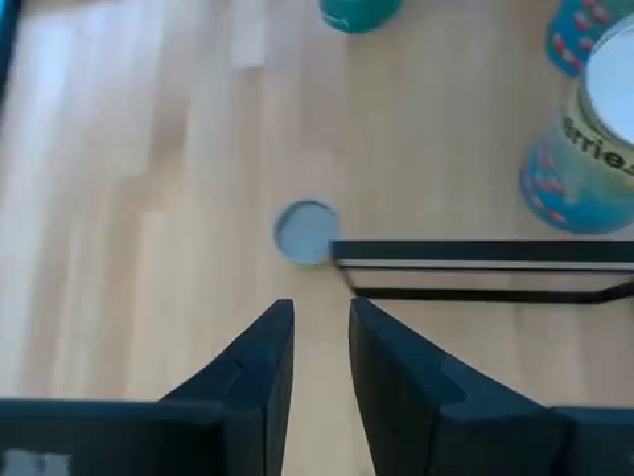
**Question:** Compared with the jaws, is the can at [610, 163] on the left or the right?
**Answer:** right

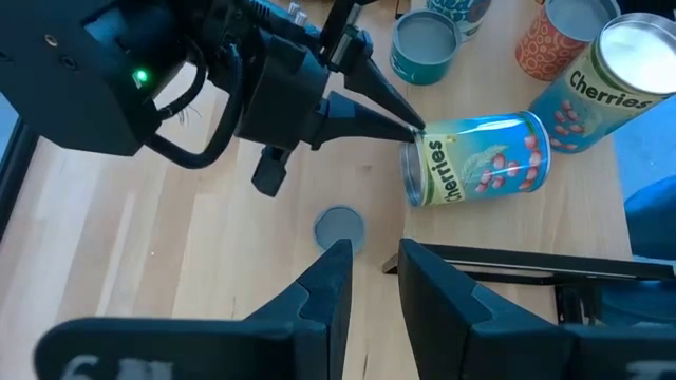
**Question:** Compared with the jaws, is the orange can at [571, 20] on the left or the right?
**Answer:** right

